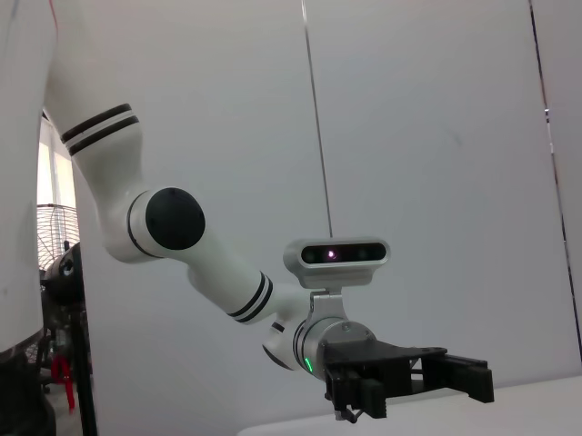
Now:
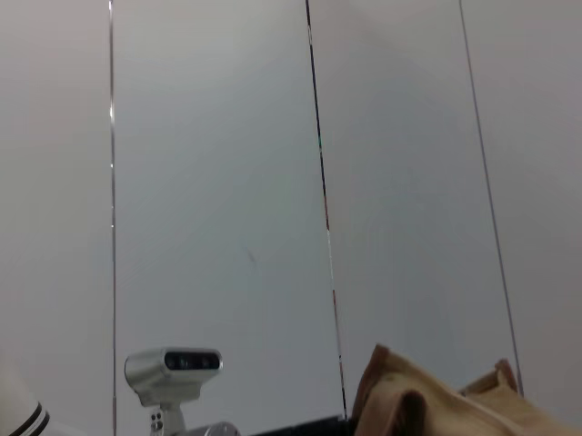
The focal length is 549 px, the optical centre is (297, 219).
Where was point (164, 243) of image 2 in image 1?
[367, 135]
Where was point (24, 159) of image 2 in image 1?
[232, 69]
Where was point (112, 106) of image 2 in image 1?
[302, 1]
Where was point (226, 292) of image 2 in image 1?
[435, 178]
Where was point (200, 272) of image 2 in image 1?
[406, 159]
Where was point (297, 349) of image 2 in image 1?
[517, 230]
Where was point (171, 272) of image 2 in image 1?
[377, 163]
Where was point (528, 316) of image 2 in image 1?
out of view
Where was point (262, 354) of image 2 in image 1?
[478, 237]
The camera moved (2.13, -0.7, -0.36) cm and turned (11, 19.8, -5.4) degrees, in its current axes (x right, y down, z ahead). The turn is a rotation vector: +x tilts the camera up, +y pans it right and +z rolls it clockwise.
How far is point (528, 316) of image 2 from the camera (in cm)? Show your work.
Same point in image 1: out of view, so can't triangulate
Depth ≈ 62.9 cm
